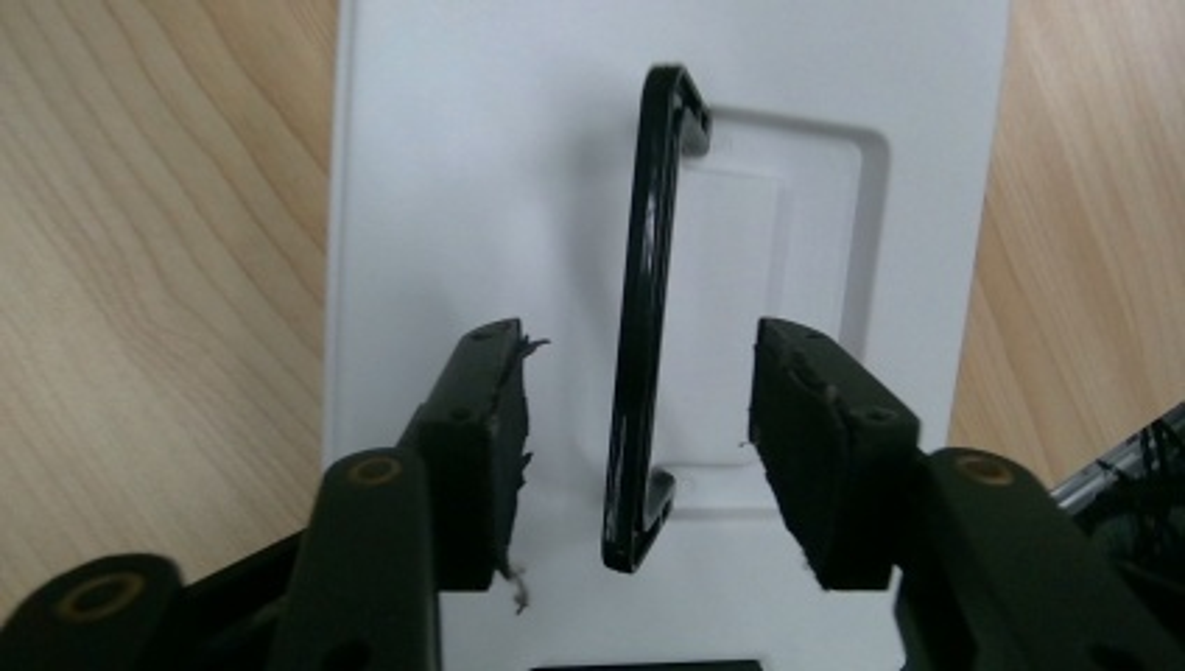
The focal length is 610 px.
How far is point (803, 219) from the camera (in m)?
0.169
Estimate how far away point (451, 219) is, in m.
0.148
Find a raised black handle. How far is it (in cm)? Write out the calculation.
Position in the image: (646, 322)
Edges: (629, 572), (680, 66)
Size in the image = √((680 - 629)² + (572 - 66)²) = 509 px
Actual size ≈ 10.1 cm
Distance from the camera = focal length · actual size / size in the image = 610 · 10.1 / 509 = 12.1 cm
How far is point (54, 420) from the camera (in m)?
0.163
